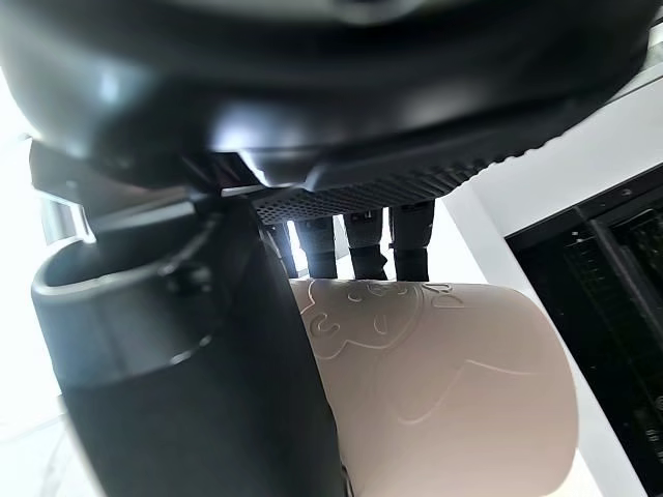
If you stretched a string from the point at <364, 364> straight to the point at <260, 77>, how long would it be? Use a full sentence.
As the crow flies, the point at <364, 364> to the point at <260, 77> is 7.4 cm.

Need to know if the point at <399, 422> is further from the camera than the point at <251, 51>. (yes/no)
yes

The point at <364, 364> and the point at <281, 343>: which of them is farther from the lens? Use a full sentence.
Of the point at <364, 364> and the point at <281, 343>, the one with the larger depth is the point at <364, 364>.

